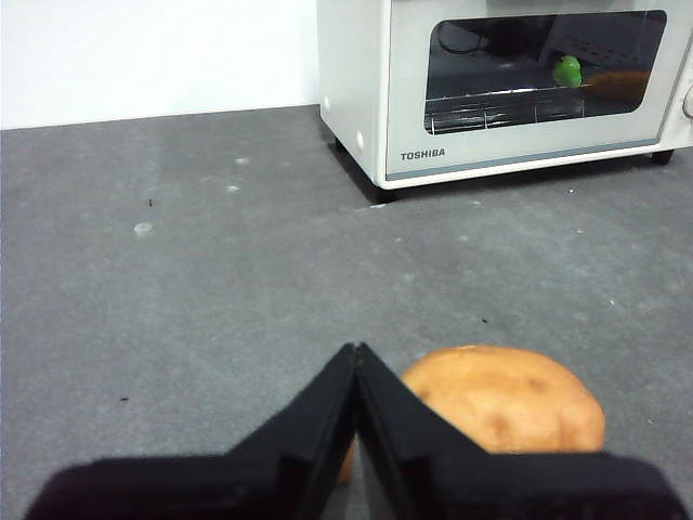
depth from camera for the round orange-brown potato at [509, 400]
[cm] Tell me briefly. The camera is separated from the round orange-brown potato at [509, 400] by 18.8 centimeters.
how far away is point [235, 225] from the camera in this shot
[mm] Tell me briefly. The depth of point [235, 225] is 427 millimeters.
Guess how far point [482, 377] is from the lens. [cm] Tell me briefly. The estimated depth of point [482, 377] from the camera is 19.9 centimeters.
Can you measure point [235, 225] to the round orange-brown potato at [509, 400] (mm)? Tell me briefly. The straight-line distance between point [235, 225] and the round orange-brown potato at [509, 400] is 301 millimeters.
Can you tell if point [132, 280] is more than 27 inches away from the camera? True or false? False
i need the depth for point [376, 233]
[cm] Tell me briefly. The z-distance from the camera to point [376, 233] is 41.6 centimeters.
